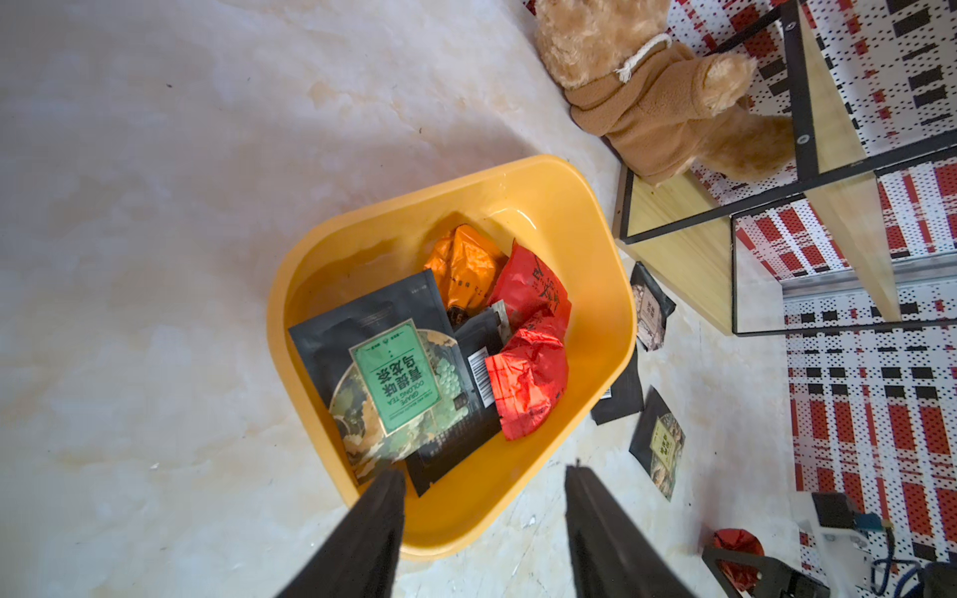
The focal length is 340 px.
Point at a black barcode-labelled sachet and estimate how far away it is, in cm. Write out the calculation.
Position in the image: (476, 360)
Endpoints: (476, 351), (490, 405)
Span in the image = √((490 - 476)² + (405 - 351)²) = 56 px
Physical span ≈ 3.6 cm
Distance from the camera = focal length × physical span / span in the image = 340 × 3.6 / 56 = 21.9 cm
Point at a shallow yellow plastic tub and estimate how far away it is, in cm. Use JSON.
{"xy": [530, 200], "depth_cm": 28.8}
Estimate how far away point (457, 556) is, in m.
0.23
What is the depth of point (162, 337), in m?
0.16
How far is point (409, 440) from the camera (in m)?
0.19
